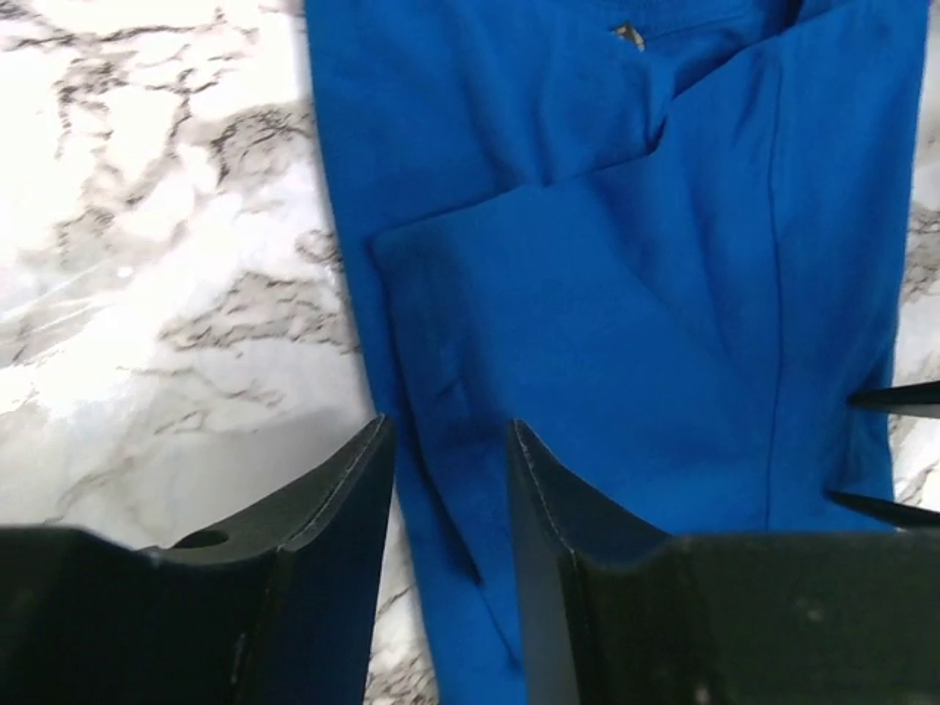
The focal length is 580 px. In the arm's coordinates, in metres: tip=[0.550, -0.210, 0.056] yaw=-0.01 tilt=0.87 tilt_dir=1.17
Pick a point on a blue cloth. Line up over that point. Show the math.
Blue cloth: pixel (632, 250)
Spot straight below the gripper: (421, 417)
Gap right in the image ~ 0.072 m
Gap up in the image ~ 0.052 m
Image right, in the arm's axes = (cos(yaw), sin(yaw)) = (cos(-0.01), sin(-0.01)) = (1.000, -0.010)
Image up, in the arm's axes = (-sin(yaw), cos(yaw)) = (0.010, 1.000)
Move = gap right * image right + gap up * image up = 0.072 * (1.000, -0.010) + 0.052 * (0.010, 1.000) = (0.073, 0.051) m
Goal = tip + move = (0.550, -0.210) + (0.073, 0.051) = (0.623, -0.159) m
Length of the move = sqrt(0.073**2 + 0.051**2) = 0.089 m
Already lined up (within 0.02 m)? 0.089 >= 0.02, so no
